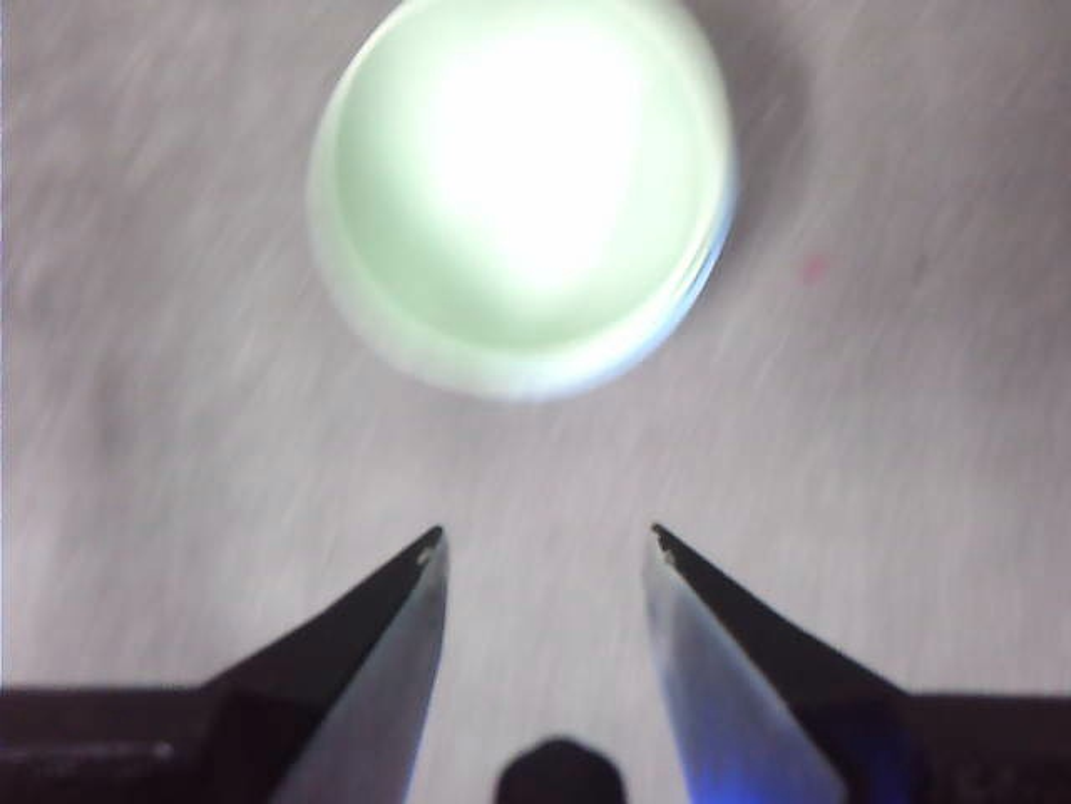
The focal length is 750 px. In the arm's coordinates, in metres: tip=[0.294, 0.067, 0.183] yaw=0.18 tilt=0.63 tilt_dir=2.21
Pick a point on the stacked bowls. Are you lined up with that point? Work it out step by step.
Stacked bowls: pixel (522, 188)
Spot straight below the gripper: (680, 544)
Gap right in the picture ≈ -0.056 m
Gap up in the picture ≈ 0.141 m
Picture right, in the arm's axes = (cos(yaw), sin(yaw)) = (cos(0.18), sin(0.18)) = (0.984, 0.179)
Picture up, in the arm's axes = (-sin(yaw), cos(yaw)) = (-0.179, 0.984)
Move = gap right * picture right + gap up * picture up = -0.056 * (0.984, 0.179) + 0.141 * (-0.179, 0.984) = (-0.080, 0.129) m
Target = tip + move = (0.294, 0.067) + (-0.080, 0.129) = (0.214, 0.196) m
Length of the move = sqrt((-0.080)^2 + 0.129^2) = 0.152 m
Lined up (within 0.02 m)? 0.152 >= 0.02, so no
